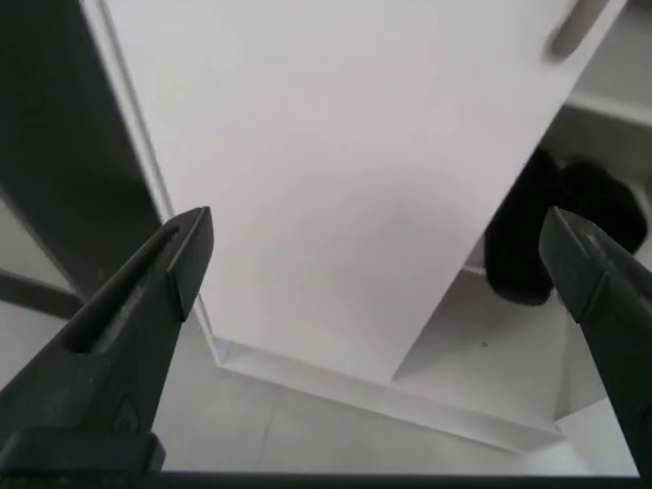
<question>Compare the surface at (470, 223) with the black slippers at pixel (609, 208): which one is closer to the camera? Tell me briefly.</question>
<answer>The surface at (470, 223), it seems.</answer>
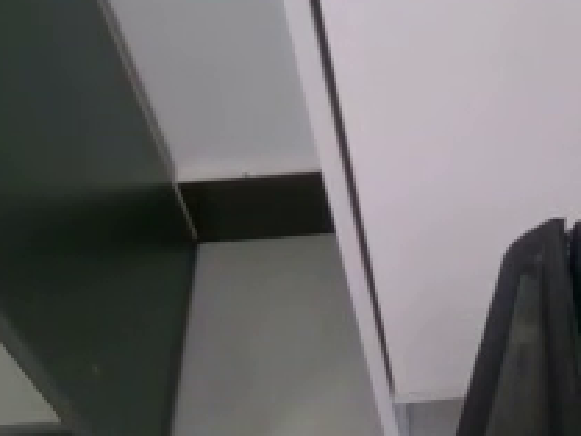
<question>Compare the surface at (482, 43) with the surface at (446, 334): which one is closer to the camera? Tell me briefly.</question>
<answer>The surface at (482, 43), it seems.</answer>
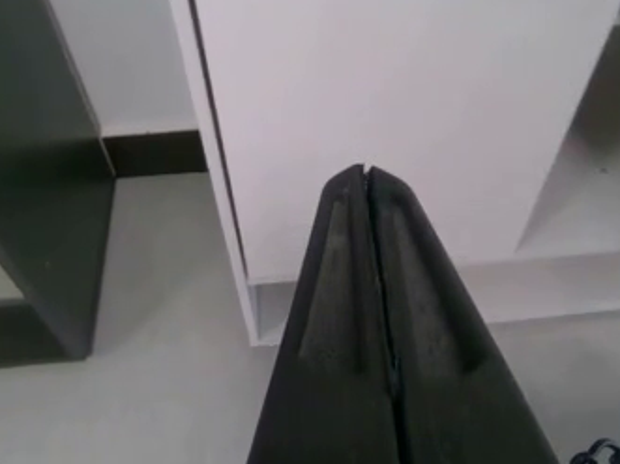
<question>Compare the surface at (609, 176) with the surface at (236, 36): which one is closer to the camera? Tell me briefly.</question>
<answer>The surface at (236, 36), it seems.</answer>
